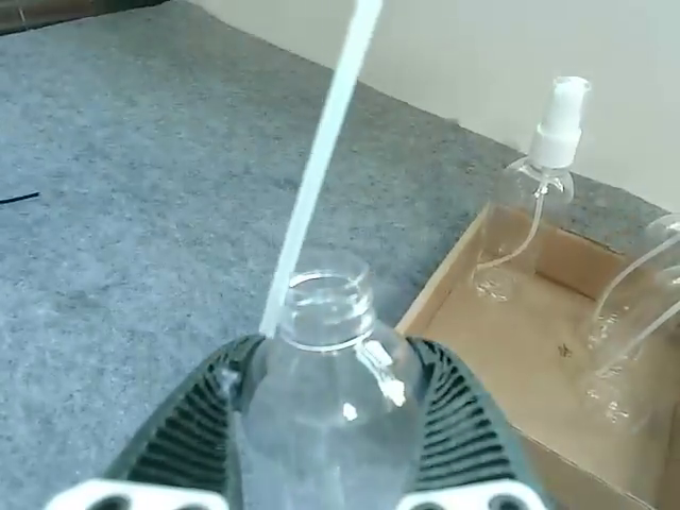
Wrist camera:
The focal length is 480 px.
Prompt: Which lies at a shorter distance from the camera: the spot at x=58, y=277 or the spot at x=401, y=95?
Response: spot at x=58, y=277

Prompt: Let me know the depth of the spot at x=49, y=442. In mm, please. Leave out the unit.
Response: 223

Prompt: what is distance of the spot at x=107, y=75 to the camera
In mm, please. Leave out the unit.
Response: 495

